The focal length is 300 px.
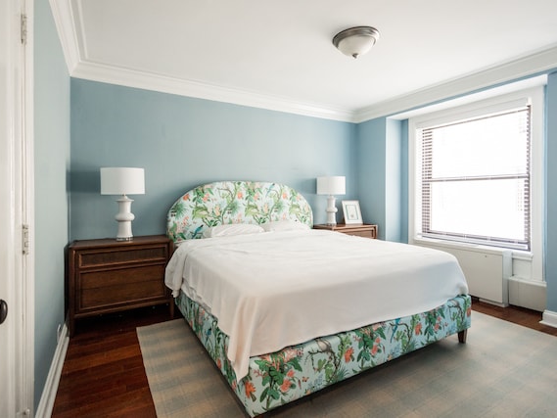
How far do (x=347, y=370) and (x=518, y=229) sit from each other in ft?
9.58

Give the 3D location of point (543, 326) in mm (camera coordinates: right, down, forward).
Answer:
(2370, 1052, 2810)

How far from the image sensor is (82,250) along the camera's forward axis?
8.10 feet

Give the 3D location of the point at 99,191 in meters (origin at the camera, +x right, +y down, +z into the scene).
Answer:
(-1.82, -0.18, 3.01)

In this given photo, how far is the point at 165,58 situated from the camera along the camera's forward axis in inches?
112

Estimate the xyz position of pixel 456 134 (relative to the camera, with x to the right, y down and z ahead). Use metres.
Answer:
(2.30, -0.96, 4.02)

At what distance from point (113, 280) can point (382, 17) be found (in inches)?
120

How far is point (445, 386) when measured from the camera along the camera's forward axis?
188 centimetres

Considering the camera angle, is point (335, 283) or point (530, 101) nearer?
point (335, 283)

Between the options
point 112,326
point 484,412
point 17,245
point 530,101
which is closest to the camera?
point 17,245

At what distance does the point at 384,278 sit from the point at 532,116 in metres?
2.78

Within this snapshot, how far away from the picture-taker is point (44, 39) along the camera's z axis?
1.60 meters

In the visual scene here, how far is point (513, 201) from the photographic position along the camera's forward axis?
3482 millimetres

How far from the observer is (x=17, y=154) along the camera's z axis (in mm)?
1133

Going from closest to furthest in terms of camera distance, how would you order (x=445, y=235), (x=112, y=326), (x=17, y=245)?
(x=17, y=245)
(x=112, y=326)
(x=445, y=235)

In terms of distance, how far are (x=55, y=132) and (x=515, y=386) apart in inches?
132

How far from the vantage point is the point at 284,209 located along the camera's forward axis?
3990 millimetres

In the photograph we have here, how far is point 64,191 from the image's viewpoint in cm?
248

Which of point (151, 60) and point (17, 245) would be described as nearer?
point (17, 245)

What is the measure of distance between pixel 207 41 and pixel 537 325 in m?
3.86

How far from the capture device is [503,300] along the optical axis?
3.34m

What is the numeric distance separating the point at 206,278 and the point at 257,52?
2063mm

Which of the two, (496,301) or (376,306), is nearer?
(376,306)
